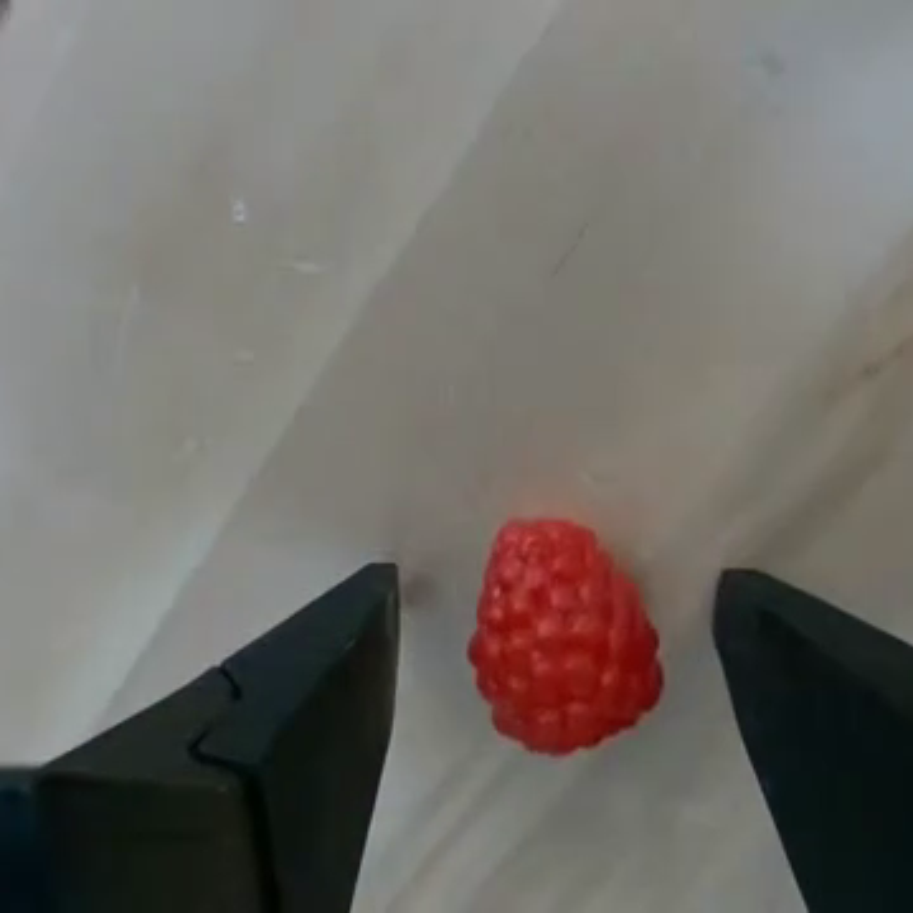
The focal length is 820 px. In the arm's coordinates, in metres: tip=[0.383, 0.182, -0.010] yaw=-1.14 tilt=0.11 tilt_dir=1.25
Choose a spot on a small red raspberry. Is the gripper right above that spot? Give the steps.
Small red raspberry: at (564, 632)
Spot straight below the gripper: (579, 606)
Offset right in the picture ≈ -0.002 m
Offset up in the picture ≈ 0.002 m
Picture right, in the arm's axes = (cos(yaw), sin(yaw)) = (cos(-1.14), sin(-1.14)) = (0.418, -0.909)
Picture up, in the arm's axes = (-sin(yaw), cos(yaw)) = (0.909, 0.418)
Move = offset right × picture right + offset up × picture up = -0.002 × (0.418, -0.909) + 0.002 × (0.909, 0.418) = (0.001, 0.003) m
Goal = tip + move = (0.383, 0.182) + (0.001, 0.003) = (0.384, 0.185) m
Length of the move = √(0.001² + 0.003²) = 0.003 m
Lined up (within 0.02 m)? 0.003 < 0.02, so yes
